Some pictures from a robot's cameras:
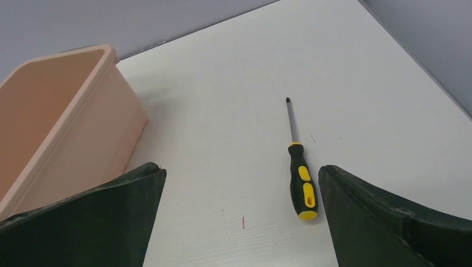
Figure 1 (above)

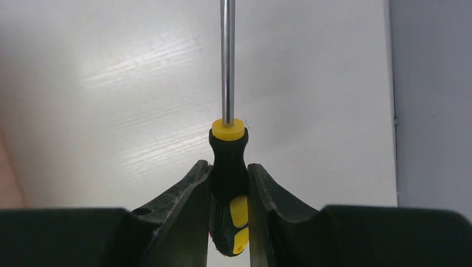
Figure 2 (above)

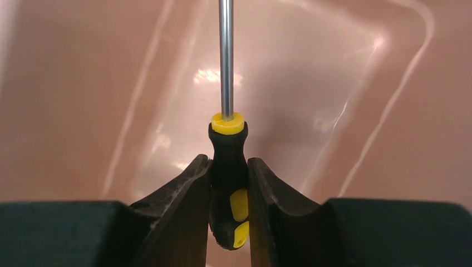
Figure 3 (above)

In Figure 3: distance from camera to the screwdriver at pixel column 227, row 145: 0.12 m
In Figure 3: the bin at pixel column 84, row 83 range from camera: 0.14 m
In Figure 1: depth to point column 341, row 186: 0.11 m
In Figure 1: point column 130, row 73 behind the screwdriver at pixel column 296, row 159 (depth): 0.29 m
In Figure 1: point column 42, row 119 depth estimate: 0.49 m
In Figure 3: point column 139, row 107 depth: 0.20 m
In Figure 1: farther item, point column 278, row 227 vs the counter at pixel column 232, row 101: The counter at pixel column 232, row 101
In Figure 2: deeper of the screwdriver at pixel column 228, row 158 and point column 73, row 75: Point column 73, row 75
